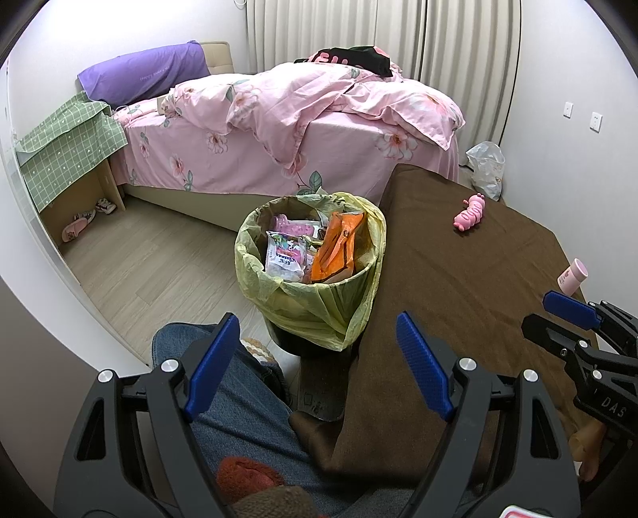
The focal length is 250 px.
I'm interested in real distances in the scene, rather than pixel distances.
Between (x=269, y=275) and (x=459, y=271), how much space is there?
0.263 metres

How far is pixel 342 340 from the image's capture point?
12.58 inches

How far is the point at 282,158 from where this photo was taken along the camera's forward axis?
65.6 cm

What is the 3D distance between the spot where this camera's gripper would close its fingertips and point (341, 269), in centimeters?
18.7

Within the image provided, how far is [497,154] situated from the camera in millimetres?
1415

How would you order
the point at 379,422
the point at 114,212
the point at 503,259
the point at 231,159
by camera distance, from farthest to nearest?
the point at 114,212, the point at 231,159, the point at 503,259, the point at 379,422

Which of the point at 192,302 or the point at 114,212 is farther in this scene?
the point at 114,212

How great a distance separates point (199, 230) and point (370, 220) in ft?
3.283

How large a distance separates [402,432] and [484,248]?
1.094 ft

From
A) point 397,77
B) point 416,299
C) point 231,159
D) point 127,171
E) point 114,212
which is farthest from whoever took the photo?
point 114,212

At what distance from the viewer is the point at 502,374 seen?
19.8cm

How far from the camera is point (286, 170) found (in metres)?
0.738

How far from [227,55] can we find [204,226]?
2.000 meters

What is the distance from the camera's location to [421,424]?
0.546ft

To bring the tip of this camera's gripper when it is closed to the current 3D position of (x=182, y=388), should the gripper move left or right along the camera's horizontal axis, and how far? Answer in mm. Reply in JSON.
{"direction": "left", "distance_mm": 44}

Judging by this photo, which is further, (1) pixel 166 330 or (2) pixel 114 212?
(2) pixel 114 212

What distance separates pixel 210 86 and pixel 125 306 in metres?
0.915

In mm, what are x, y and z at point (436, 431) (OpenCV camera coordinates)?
(110, 162, 160)

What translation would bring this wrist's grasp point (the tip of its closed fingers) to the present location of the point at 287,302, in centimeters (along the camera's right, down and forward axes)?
(-3.6, 2.6, 17.6)

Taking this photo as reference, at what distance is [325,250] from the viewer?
0.337 metres

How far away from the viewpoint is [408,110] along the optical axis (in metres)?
0.493

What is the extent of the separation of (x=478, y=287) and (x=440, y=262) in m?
0.069

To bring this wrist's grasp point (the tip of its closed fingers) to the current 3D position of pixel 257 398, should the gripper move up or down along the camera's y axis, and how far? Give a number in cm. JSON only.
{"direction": "down", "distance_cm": 14.1}

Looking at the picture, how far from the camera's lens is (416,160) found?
1.842 ft

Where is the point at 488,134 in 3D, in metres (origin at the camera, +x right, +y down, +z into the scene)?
(1.612, -1.120, 1.657)

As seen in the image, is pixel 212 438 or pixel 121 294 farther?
pixel 121 294

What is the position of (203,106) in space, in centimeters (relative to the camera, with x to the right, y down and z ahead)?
(-36.1, -47.8, 62.0)
